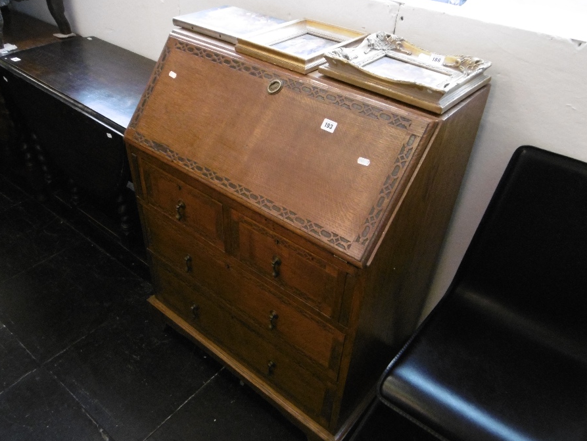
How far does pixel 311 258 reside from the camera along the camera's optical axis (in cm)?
105

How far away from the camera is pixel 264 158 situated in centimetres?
109

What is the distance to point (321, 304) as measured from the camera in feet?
3.65

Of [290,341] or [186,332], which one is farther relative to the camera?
[186,332]

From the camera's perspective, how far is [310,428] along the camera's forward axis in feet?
4.61

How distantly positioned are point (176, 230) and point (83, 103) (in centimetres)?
71

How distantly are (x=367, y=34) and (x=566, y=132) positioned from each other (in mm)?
562

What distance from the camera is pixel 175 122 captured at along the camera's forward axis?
1.25 metres

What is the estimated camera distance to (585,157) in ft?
3.75

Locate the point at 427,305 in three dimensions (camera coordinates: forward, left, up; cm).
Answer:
(171, -49, -31)

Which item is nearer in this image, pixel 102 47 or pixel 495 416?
pixel 495 416

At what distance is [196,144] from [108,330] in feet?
3.39

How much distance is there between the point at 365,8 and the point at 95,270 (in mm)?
1605

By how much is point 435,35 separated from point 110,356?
1562 mm

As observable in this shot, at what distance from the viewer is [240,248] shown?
122cm

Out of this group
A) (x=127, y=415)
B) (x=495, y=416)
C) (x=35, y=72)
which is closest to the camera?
(x=495, y=416)

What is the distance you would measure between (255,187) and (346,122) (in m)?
0.26

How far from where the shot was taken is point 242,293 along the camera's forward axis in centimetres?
133

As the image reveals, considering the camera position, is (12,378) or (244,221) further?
(12,378)

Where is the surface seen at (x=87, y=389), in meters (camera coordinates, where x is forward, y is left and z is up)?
(1.63, 0.74, -0.60)

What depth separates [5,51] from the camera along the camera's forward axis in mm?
2102

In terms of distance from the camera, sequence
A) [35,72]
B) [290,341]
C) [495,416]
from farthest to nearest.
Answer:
[35,72]
[290,341]
[495,416]

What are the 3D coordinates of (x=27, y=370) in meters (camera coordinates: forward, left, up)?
(1.68, 0.98, -0.55)
